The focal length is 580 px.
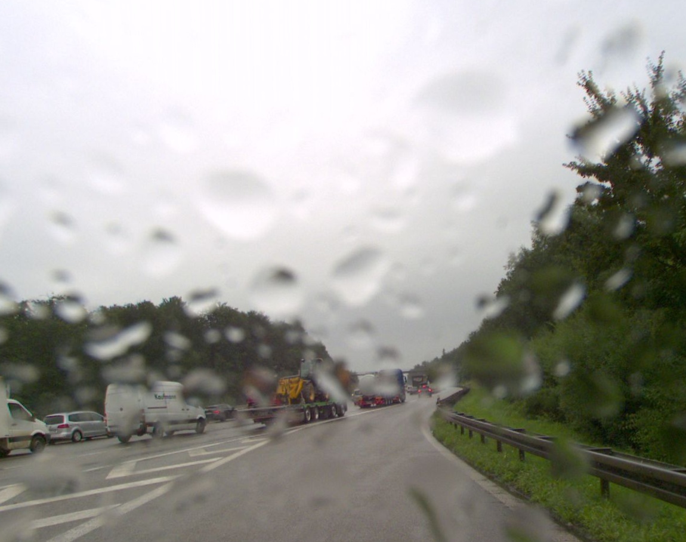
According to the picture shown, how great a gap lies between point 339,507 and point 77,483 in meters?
6.20

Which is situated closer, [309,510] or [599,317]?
[309,510]

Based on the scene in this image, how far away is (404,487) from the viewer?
344 inches

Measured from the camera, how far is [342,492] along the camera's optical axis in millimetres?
8452

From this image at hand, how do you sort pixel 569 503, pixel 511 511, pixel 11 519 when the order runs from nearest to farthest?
pixel 569 503
pixel 511 511
pixel 11 519

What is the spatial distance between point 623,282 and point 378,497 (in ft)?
42.0

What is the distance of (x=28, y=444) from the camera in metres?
22.7

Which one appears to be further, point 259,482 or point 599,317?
point 599,317

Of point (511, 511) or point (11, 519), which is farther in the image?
point (11, 519)

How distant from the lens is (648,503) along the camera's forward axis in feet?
20.6

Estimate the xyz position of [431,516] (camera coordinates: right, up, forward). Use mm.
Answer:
(1098, -2951, 6666)

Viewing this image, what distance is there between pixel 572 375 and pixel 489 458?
30.6 ft

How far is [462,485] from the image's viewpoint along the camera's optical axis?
8.81m

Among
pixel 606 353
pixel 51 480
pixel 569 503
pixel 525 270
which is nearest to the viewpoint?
pixel 569 503

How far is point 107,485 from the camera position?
10.1 meters

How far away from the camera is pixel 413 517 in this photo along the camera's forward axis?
6632 millimetres

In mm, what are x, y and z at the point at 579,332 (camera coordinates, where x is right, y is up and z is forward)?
(7631, -1967, 18382)

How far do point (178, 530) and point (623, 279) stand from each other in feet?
51.0

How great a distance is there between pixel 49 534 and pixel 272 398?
23170mm

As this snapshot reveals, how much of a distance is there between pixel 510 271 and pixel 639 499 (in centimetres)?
4368

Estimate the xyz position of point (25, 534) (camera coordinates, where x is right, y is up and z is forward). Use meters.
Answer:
(-3.69, -3.00, 6.36)

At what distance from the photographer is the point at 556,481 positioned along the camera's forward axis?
7.83 m

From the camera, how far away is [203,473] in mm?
11123
